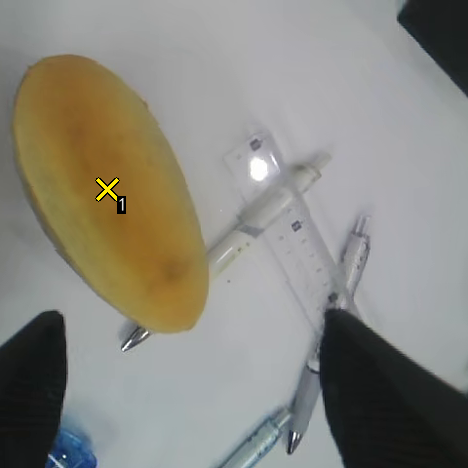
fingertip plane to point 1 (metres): 0.059
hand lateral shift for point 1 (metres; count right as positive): -0.030
